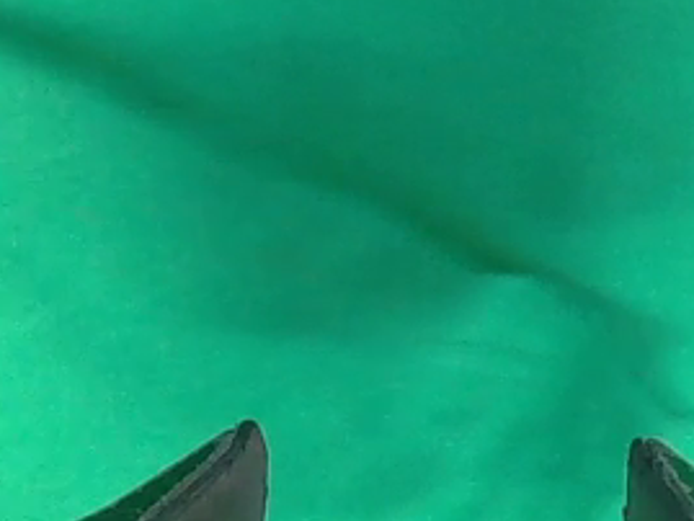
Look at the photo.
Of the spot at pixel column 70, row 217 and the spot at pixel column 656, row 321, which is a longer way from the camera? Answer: The spot at pixel column 656, row 321
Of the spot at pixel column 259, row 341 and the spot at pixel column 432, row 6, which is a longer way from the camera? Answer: The spot at pixel column 259, row 341
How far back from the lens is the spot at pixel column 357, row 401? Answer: 20.1 cm
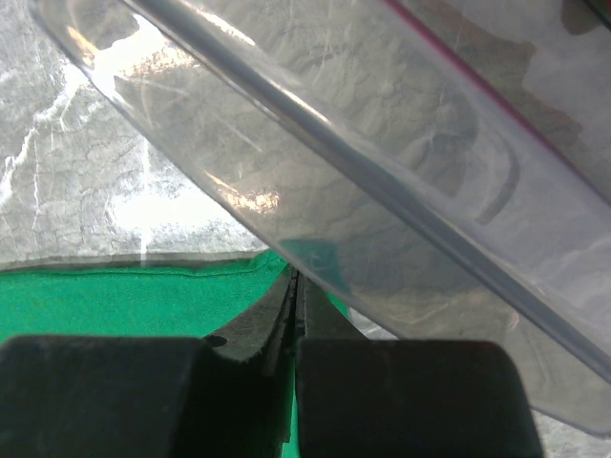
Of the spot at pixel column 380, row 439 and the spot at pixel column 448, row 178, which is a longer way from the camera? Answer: The spot at pixel column 448, row 178
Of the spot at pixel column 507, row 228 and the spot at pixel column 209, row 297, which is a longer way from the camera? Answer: The spot at pixel column 209, row 297
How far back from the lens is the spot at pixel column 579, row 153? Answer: 12.3 cm
